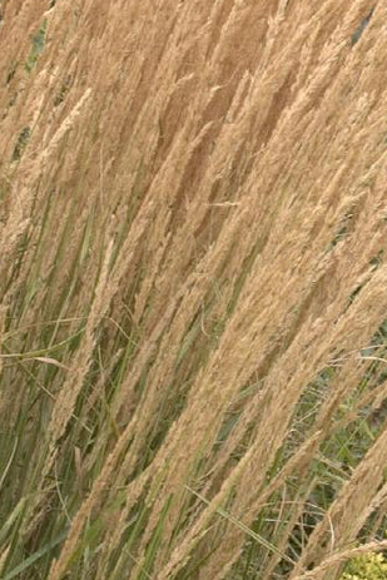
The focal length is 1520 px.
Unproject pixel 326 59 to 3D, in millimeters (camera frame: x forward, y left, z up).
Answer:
(1648, -145, 252)

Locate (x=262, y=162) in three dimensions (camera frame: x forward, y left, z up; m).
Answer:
(1.65, -0.07, 0.14)

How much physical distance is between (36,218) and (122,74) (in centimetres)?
22

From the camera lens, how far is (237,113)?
1933 millimetres

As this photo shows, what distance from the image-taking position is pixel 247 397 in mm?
2136

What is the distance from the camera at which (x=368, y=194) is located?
6.32 feet

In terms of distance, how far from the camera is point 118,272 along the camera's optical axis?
4.93ft

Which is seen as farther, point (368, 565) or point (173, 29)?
point (368, 565)

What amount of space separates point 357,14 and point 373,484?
0.57 m

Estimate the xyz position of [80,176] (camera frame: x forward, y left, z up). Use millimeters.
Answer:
(2029, 150, 152)

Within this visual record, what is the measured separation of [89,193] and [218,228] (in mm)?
243

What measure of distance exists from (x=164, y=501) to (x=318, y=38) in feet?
2.90

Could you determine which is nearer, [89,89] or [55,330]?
[89,89]

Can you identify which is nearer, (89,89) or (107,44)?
(89,89)

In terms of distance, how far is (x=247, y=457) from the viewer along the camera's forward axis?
1665 mm

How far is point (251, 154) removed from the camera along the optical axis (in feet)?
6.96

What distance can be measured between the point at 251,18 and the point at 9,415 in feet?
2.15

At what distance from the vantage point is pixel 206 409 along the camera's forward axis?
1.56m

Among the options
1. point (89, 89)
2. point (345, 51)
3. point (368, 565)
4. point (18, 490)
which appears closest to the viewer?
point (89, 89)

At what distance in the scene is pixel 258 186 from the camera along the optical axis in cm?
163

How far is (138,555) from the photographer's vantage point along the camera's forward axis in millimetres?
1686

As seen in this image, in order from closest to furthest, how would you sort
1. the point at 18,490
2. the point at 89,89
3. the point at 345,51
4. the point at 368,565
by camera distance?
1. the point at 89,89
2. the point at 18,490
3. the point at 345,51
4. the point at 368,565

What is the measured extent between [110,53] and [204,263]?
403 mm
